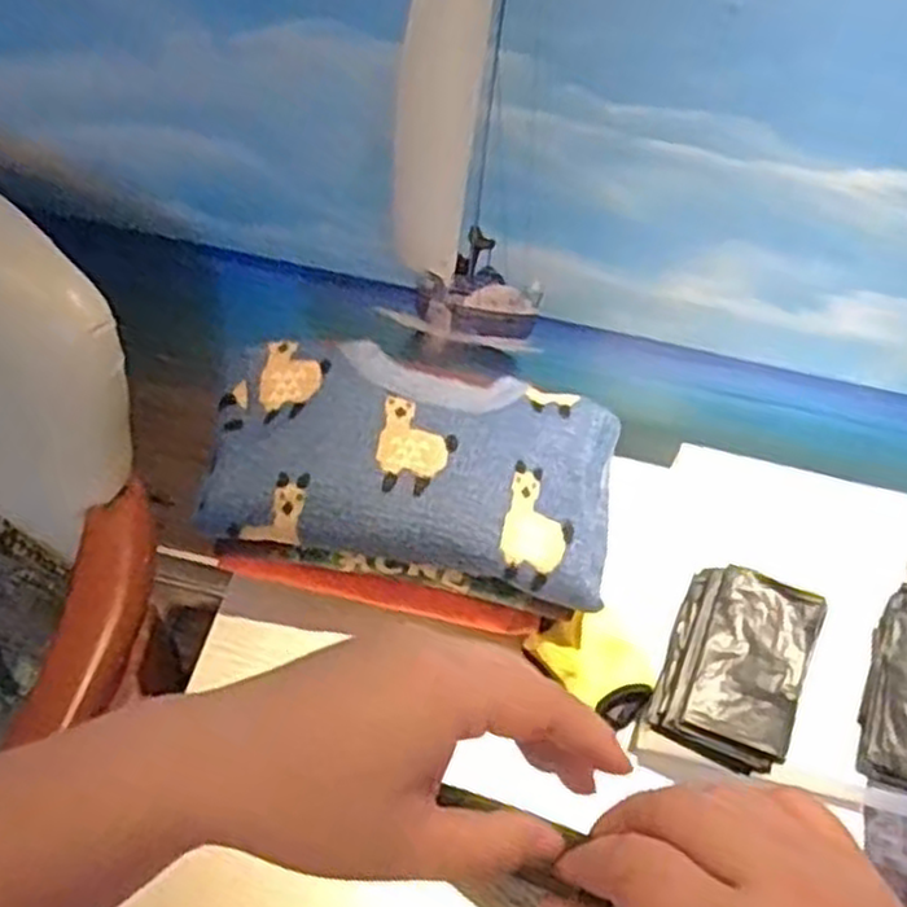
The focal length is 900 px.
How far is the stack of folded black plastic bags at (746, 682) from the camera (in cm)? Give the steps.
Opposite edges: (767, 576), (707, 759)
Actual size ≈ 16.6 cm
Size in pixels = sqrt((767 - 707)^2 + (759 - 576)^2) = 193 px
Depth = focal length * actual size / size in pixels = 900 * 16.6 / 193 = 77.4 cm
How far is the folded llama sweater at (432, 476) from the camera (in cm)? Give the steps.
Opposite edges: (218, 430), (608, 509)
Actual size ≈ 34.6 cm
Size in pixels = sqrt((608 - 218)^2 + (509 - 430)^2) = 398 px
Depth = focal length * actual size / size in pixels = 900 * 34.6 / 398 = 78.2 cm
